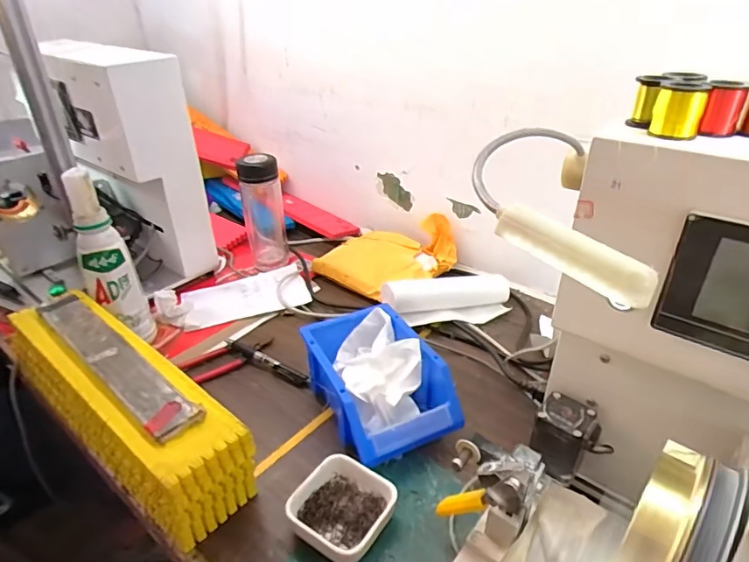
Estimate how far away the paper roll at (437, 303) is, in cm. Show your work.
Opposite edges: (381, 301), (510, 291)
Real size ≈ 19.1 cm
Size in pixels = √((510 - 381)² + (301 - 291)²) = 129 px
Focal length ≈ 490 px
Depth = focal length · real size / size in pixels = 490 · 19.1 / 129 = 72.6 cm
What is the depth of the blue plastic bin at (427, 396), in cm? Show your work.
Opposite edges: (348, 314), (412, 450)
Real size ≈ 17.2 cm
Size in pixels = √((412 - 348)² + (450 - 314)²) = 150 px
Depth = focal length · real size / size in pixels = 490 · 17.2 / 150 = 56.2 cm
